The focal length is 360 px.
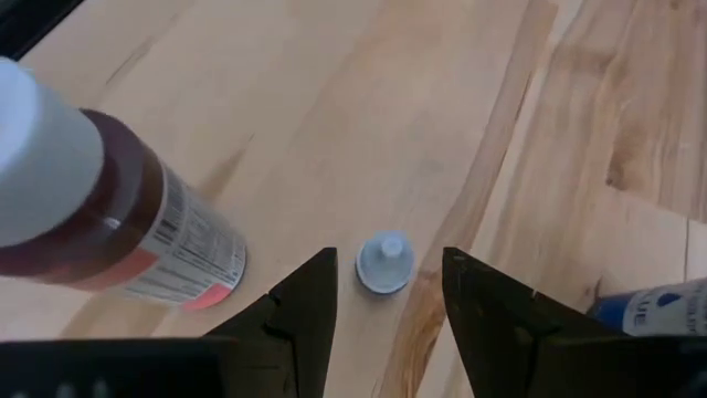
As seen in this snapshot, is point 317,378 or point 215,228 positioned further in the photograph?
point 215,228

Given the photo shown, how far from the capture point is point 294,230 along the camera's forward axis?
142mm

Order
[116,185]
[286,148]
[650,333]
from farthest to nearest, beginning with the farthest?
[286,148], [650,333], [116,185]

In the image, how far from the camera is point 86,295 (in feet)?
0.43

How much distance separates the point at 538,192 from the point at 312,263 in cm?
10.8

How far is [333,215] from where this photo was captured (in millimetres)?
145

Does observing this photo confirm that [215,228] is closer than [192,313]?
Yes

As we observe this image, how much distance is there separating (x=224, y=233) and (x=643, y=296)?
0.443ft

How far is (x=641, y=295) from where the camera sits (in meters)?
0.12

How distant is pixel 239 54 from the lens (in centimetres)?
17.4

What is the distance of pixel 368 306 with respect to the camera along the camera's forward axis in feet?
0.43

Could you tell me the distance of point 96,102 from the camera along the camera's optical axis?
16.2 cm

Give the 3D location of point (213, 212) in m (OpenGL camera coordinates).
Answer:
(-0.044, -0.004, -0.108)

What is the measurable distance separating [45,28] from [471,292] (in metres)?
0.23

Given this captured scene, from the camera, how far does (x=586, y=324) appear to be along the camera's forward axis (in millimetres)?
61

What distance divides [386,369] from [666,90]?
0.615 ft

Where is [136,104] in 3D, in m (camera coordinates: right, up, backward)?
(-0.102, 0.043, -0.162)

